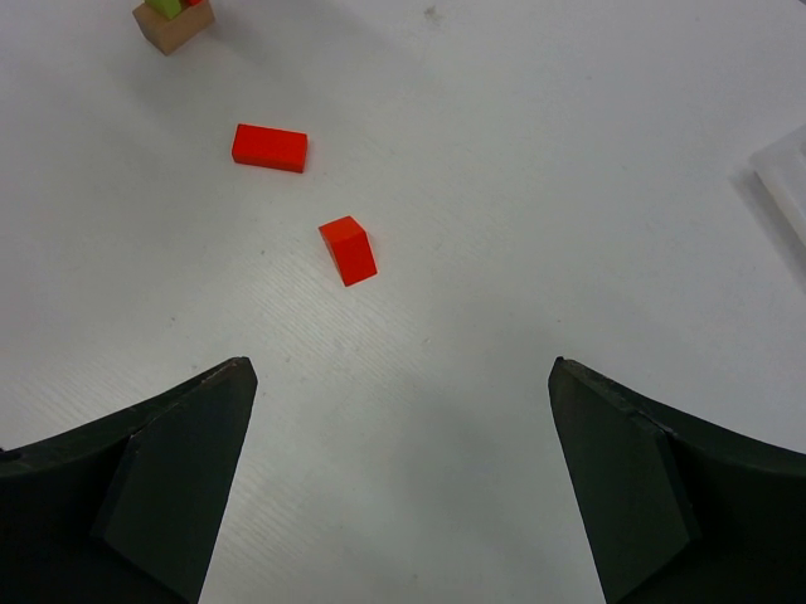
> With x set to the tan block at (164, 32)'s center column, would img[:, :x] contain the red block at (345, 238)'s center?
no
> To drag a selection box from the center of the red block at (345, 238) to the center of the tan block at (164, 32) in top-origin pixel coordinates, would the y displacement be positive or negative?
negative
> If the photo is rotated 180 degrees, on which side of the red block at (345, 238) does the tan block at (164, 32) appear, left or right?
right
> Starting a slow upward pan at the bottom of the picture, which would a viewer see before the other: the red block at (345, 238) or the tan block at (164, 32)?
the red block
